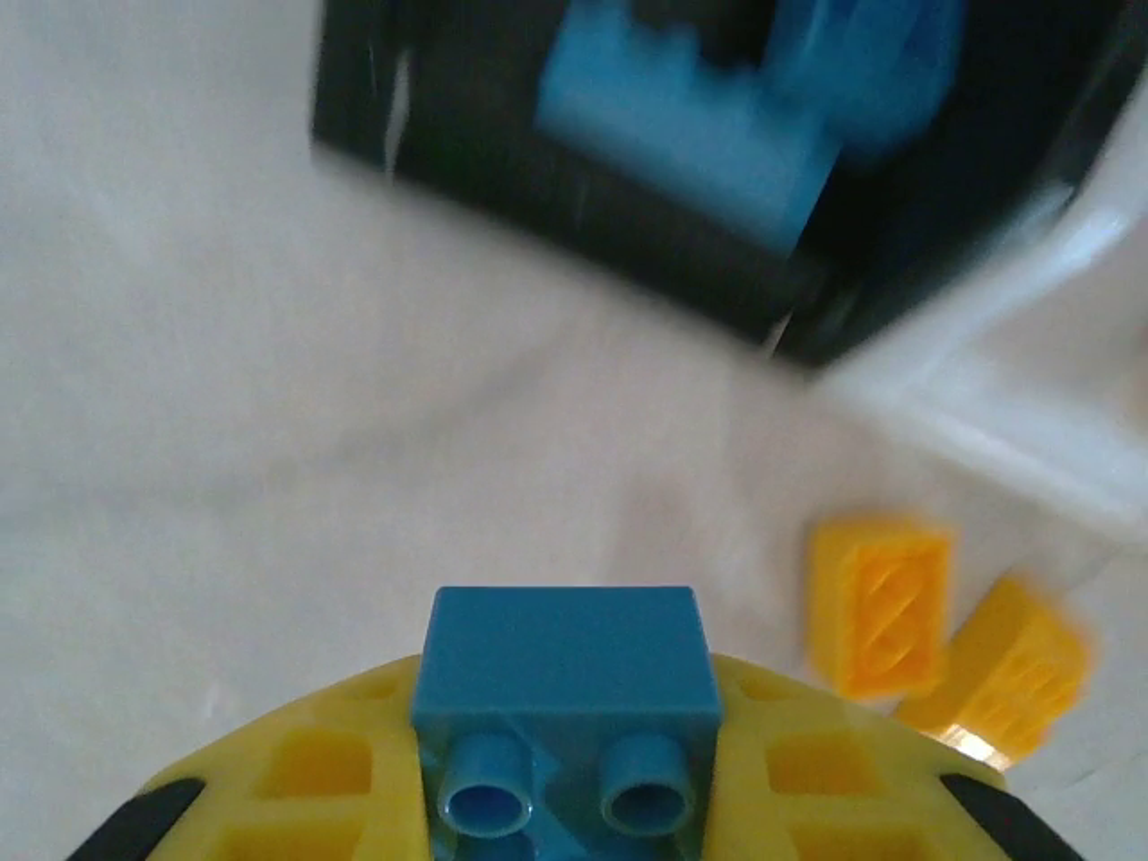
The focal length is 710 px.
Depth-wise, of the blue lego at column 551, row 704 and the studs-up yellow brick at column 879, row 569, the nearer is the blue lego.
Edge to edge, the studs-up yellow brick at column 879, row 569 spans 36 mm.
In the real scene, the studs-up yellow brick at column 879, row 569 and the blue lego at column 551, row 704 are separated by 152 mm, point to point.
